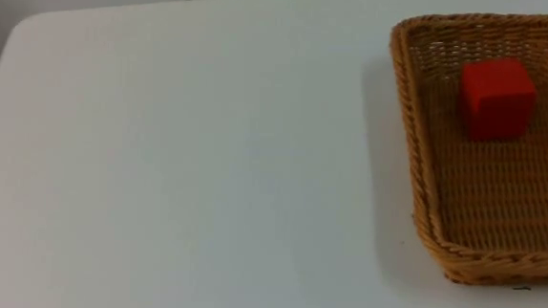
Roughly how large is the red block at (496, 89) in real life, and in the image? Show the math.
Physical size ≈ 7.0 cm
Opposite edges: (495, 59), (499, 139)
Size in pixels = √((499 − 495)² + (139 − 59)²) = 80 px
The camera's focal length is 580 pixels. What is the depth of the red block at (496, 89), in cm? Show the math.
Distance = focal length × physical size / size in pixels = 580 × 7.0 / 80 = 50.8 cm
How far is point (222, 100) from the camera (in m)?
0.595
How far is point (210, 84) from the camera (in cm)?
61.2
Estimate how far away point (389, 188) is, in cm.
51.3
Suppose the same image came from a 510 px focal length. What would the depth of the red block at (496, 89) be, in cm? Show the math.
Distance = focal length × physical size / size in pixels = 510 × 7.0 / 80 = 44.6 cm
